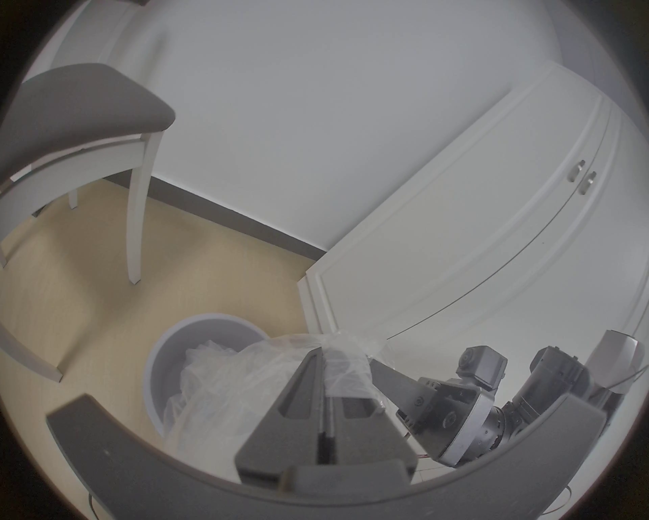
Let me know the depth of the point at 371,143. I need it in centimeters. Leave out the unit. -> 59.4
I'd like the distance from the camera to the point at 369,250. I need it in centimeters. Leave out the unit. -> 58.0
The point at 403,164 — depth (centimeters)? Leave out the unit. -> 69.8
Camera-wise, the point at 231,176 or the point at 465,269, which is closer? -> point at 465,269
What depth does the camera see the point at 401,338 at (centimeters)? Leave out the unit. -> 42.1
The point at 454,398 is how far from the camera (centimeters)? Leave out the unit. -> 7.5
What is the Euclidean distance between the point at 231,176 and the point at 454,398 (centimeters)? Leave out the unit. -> 75.0
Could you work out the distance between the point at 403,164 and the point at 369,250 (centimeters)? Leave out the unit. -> 47.5
